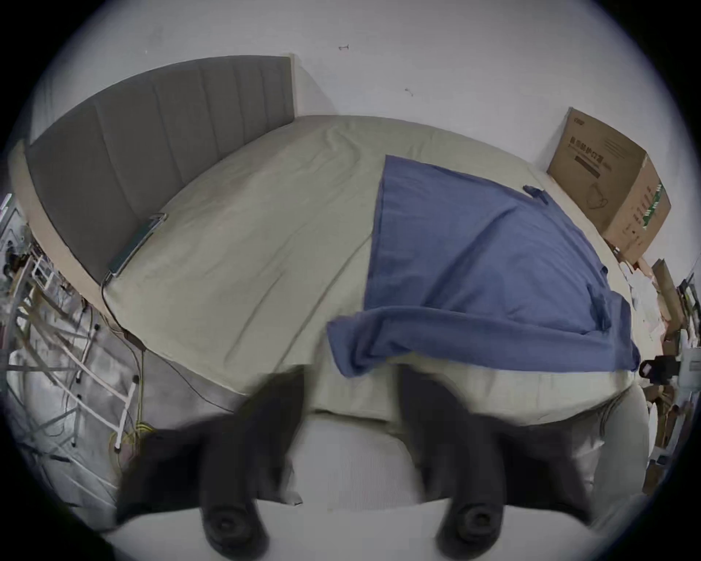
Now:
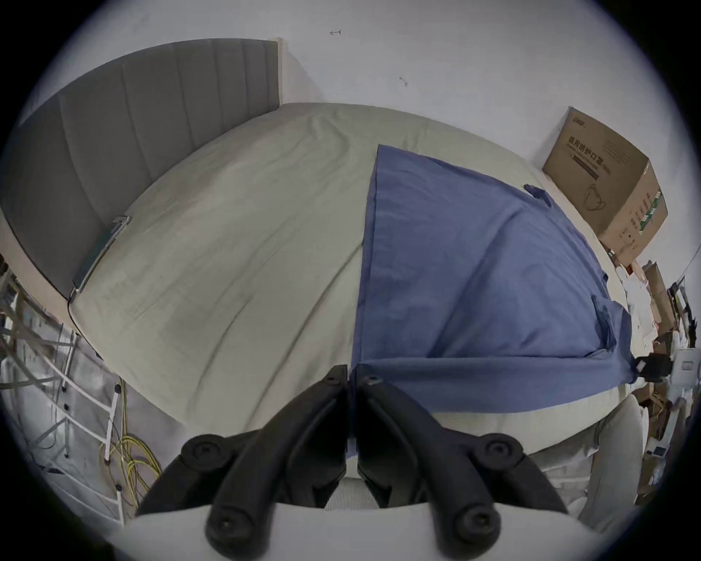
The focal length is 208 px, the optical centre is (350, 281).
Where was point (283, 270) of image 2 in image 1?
[310, 253]
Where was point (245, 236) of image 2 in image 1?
[277, 228]
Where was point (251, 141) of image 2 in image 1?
[273, 152]
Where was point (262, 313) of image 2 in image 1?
[293, 283]
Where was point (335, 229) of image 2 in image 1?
[350, 224]
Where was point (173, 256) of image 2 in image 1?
[214, 244]
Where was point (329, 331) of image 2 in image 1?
[345, 295]
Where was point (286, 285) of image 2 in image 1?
[312, 263]
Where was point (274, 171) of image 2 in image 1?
[297, 179]
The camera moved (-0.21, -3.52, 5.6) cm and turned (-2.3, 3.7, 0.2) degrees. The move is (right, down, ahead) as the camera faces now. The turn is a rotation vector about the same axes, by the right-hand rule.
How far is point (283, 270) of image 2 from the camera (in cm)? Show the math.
Match in image 1: (310, 253)
Lens distortion: small
With the camera's turn undone = (310, 253) rotated by (2.3, -3.7, -0.2) degrees = (295, 244)
Disparity in y = 244 - 270 = -26 px
Pixels from centre = 244 - 281 = -37 px
Depth = (focal length × move down - pixels from centre × move ahead) / disparity = (208 × (-3.52) - (-37) × 5.6) / (-26) = (-732.16 - (-207.2)) / (-26) = -524.96 / (-26) = 20.2 cm
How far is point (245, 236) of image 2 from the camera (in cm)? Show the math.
Match in image 1: (277, 228)
Lens distortion: too large to triangulate
Depth ≈ 22.0 cm
